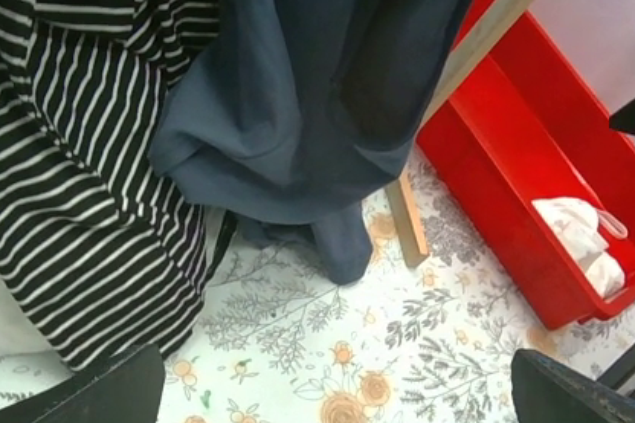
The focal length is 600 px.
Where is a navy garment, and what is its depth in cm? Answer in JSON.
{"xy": [293, 116], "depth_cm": 37.5}
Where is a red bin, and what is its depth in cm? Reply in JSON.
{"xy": [521, 135], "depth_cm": 79.0}
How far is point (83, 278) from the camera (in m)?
0.345
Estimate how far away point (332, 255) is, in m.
0.495
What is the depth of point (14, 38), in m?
0.265
